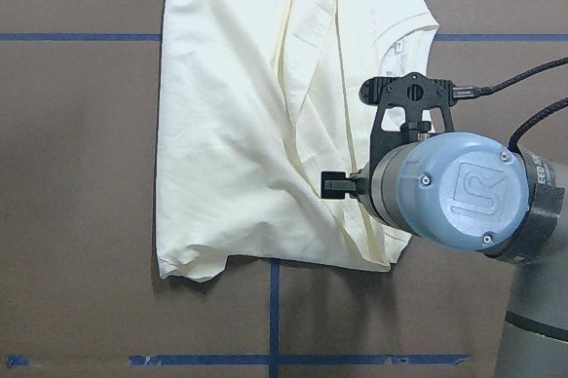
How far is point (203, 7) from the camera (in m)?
0.898
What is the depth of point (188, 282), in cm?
78.8
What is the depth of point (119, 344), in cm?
76.1
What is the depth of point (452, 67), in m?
0.889
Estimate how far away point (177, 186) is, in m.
0.807
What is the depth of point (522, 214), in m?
0.435
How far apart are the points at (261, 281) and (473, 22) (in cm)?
43.4
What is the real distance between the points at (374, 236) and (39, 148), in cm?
42.2
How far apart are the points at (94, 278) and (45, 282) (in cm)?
5.6
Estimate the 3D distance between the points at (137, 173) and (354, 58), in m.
0.307
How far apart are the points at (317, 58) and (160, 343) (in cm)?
38.7
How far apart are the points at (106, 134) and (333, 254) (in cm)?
31.8
